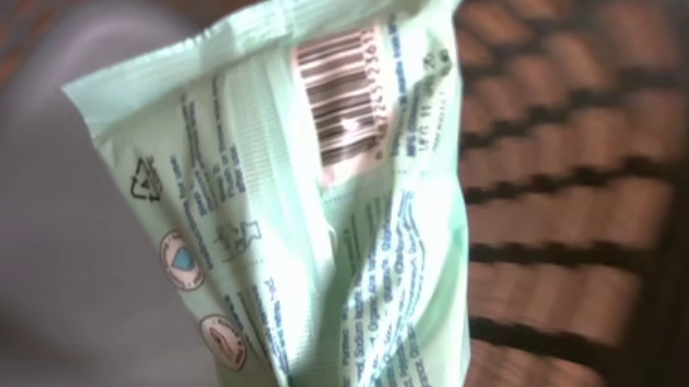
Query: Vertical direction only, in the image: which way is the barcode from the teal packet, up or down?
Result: up
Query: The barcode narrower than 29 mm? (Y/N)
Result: Y
